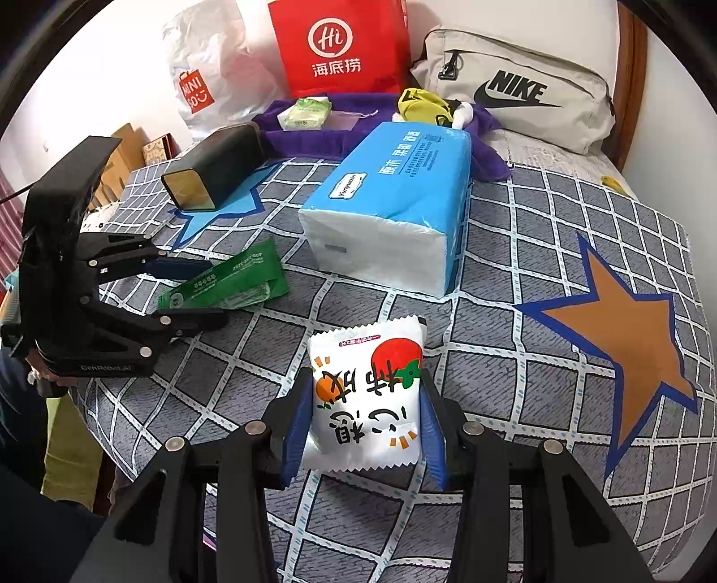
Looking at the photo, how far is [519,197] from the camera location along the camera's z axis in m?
0.218

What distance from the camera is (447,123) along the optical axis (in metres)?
0.261

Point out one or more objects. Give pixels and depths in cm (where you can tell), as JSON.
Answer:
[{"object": "bed", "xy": [559, 215], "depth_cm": 20.3}, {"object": "purple cloth", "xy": [485, 154], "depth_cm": 23.5}, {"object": "dark box", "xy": [215, 165], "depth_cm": 24.5}, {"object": "blue tissue pack", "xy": [395, 202], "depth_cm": 14.0}, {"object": "orange star", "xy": [628, 332]}]

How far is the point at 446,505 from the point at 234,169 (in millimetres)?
364

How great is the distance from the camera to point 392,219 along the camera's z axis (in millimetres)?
135

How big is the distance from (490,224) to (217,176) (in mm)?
284

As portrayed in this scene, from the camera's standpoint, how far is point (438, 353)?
14.1 cm

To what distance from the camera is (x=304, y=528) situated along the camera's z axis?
0.096 m

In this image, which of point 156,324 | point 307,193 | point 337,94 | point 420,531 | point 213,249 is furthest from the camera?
point 337,94

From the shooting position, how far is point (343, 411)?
0.104 metres

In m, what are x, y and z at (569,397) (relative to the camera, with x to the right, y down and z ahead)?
(0.110, 0.049, 0.112)

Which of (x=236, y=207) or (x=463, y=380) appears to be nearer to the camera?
(x=463, y=380)

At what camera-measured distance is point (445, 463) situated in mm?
64

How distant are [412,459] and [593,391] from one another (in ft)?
0.367

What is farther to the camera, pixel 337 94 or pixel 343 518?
pixel 337 94

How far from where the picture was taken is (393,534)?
9.2 cm

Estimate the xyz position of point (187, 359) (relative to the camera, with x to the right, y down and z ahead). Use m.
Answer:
(-0.126, 0.039, 0.165)

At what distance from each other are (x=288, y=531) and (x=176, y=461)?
3.19 inches
